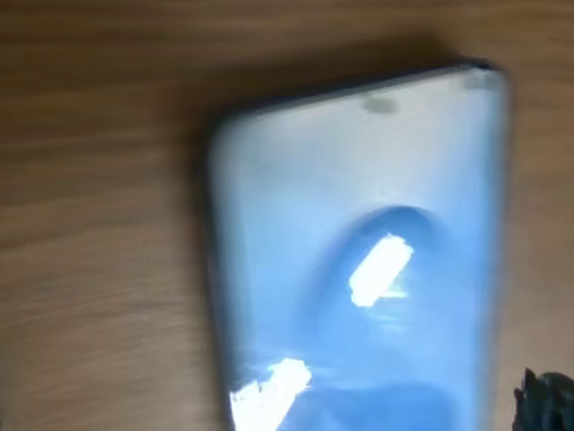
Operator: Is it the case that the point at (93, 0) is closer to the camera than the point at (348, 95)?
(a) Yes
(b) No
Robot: a
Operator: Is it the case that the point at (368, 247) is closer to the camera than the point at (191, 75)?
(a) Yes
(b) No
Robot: b
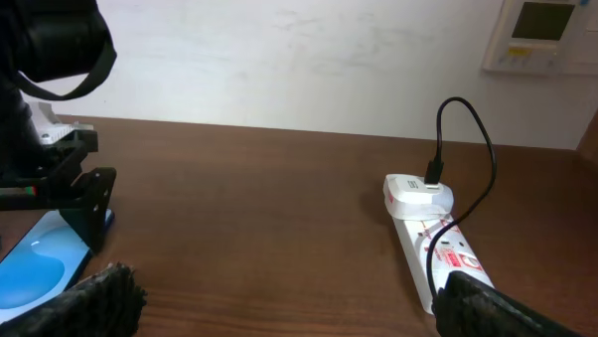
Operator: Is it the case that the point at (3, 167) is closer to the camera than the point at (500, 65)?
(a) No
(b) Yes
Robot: b
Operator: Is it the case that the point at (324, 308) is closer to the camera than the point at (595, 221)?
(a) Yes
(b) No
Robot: a
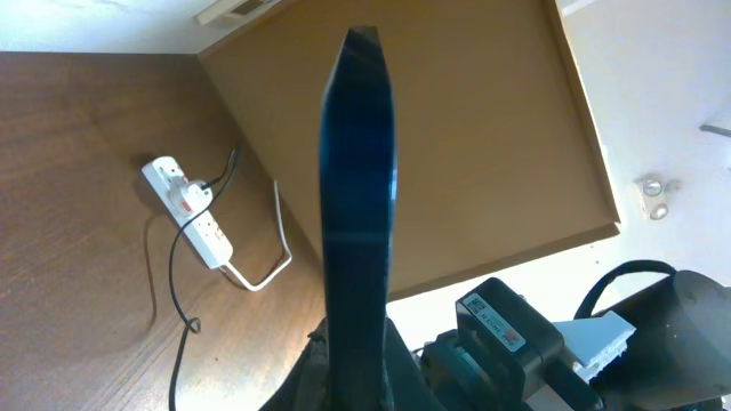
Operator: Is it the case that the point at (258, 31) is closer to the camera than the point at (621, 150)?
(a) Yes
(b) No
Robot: a
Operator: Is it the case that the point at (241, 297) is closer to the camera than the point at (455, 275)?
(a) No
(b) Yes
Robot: b
